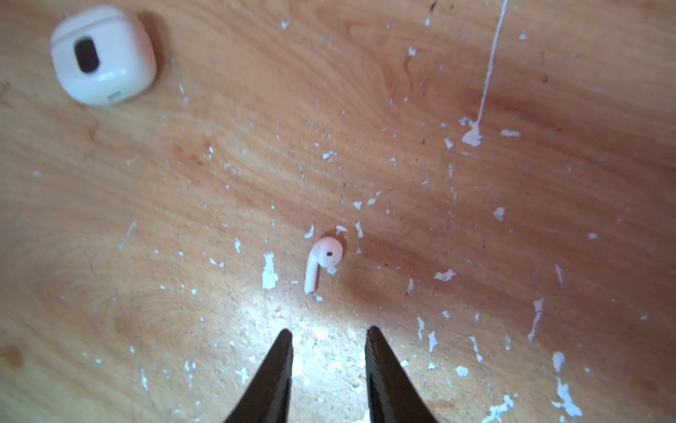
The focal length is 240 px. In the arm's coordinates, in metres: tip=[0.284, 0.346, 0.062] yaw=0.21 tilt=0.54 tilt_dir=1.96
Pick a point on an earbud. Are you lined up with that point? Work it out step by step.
Earbud: at (327, 250)
Where the gripper would land: (335, 301)
Offset right in the picture: about -0.003 m
Offset up in the picture: about 0.029 m
Picture right, in the arm's axes = (cos(yaw), sin(yaw)) = (cos(0.21), sin(0.21)) = (0.978, 0.208)
Picture up, in the arm's axes = (-sin(yaw), cos(yaw)) = (-0.208, 0.978)
Move = offset right * picture right + offset up * picture up = -0.003 * (0.978, 0.208) + 0.029 * (-0.208, 0.978) = (-0.009, 0.028) m
New position = tip + move = (0.284, 0.346) + (-0.009, 0.028) = (0.275, 0.374) m
Length of the move = sqrt((-0.009)^2 + 0.028^2) = 0.029 m
Lined up (within 0.02 m)? 0.029 >= 0.02, so no
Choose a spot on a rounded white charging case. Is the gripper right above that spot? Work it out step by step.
Rounded white charging case: at (102, 47)
Where the gripper would land: (335, 301)
Offset right in the picture: about -0.125 m
Offset up in the picture: about 0.134 m
Picture right, in the arm's axes = (cos(yaw), sin(yaw)) = (cos(0.21), sin(0.21)) = (0.978, 0.208)
Picture up, in the arm's axes = (-sin(yaw), cos(yaw)) = (-0.208, 0.978)
Move = offset right * picture right + offset up * picture up = -0.125 * (0.978, 0.208) + 0.134 * (-0.208, 0.978) = (-0.150, 0.105) m
New position = tip + move = (0.284, 0.346) + (-0.150, 0.105) = (0.134, 0.451) m
Length of the move = sqrt((-0.150)^2 + 0.105^2) = 0.183 m
Lined up (within 0.02 m)? 0.183 >= 0.02, so no
